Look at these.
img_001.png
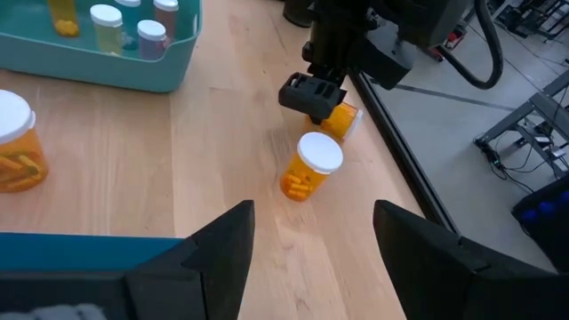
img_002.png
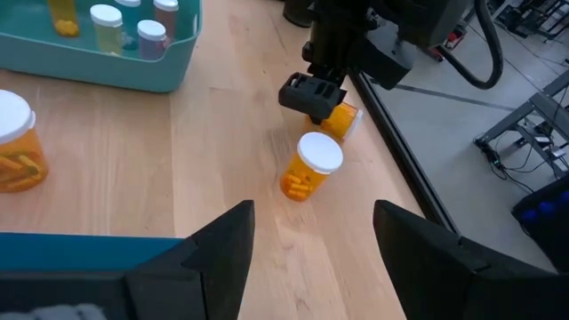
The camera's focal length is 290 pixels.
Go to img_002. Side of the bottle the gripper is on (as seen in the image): right
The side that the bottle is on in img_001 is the left.
